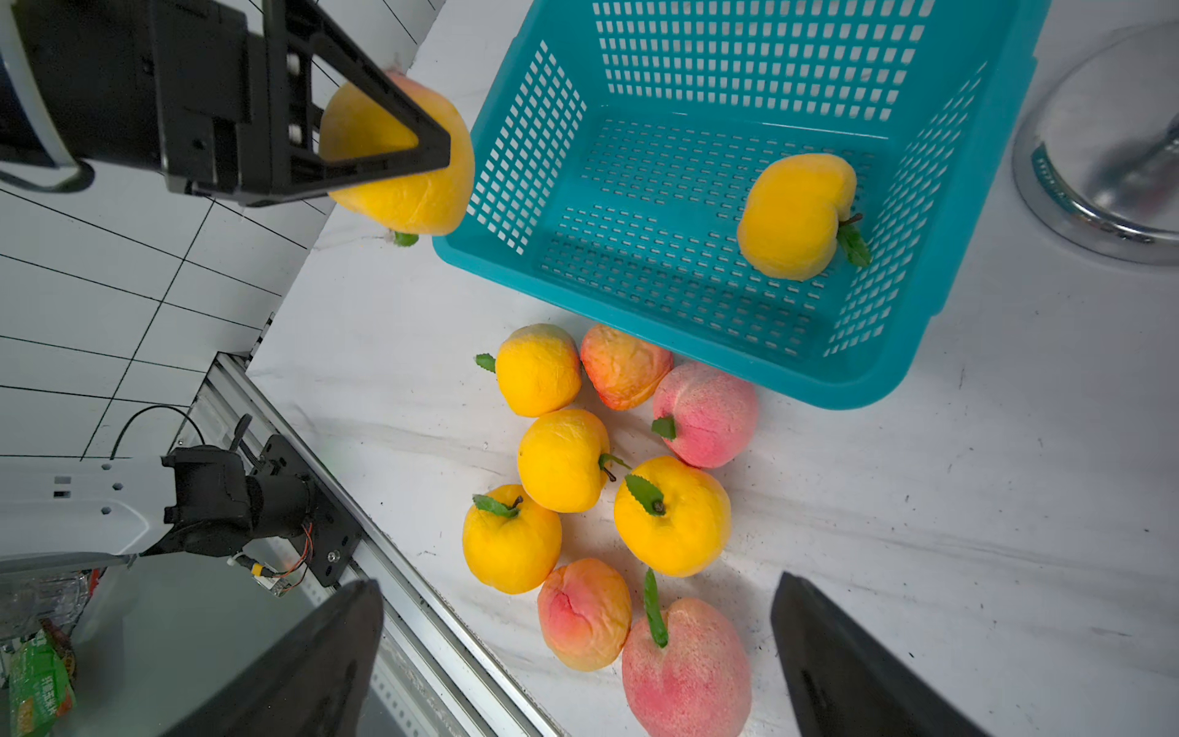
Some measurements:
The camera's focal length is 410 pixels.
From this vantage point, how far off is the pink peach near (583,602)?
approx. 284 mm
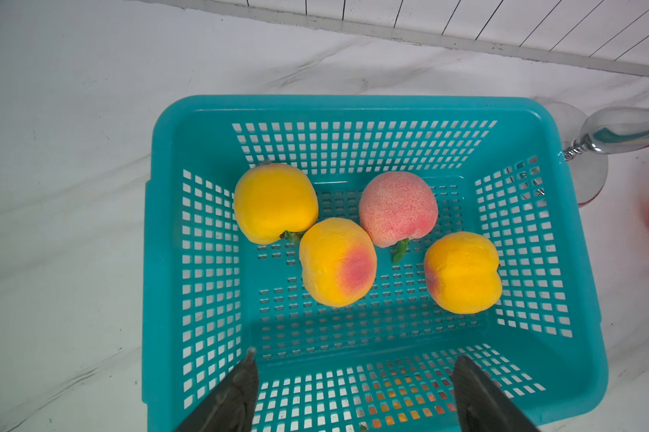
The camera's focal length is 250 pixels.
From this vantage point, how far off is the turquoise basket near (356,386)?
approx. 234 mm
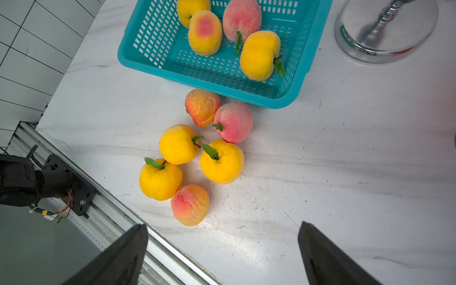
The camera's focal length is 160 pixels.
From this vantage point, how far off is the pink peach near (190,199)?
approx. 273 mm
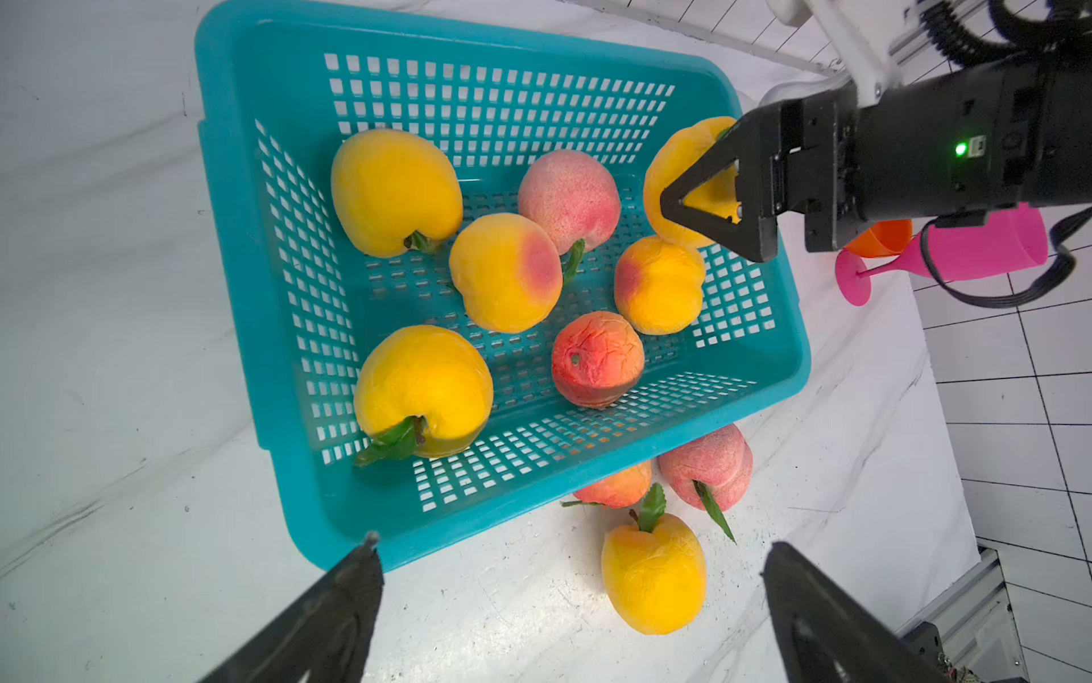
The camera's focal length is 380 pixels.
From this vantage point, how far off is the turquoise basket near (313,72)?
approx. 212 mm
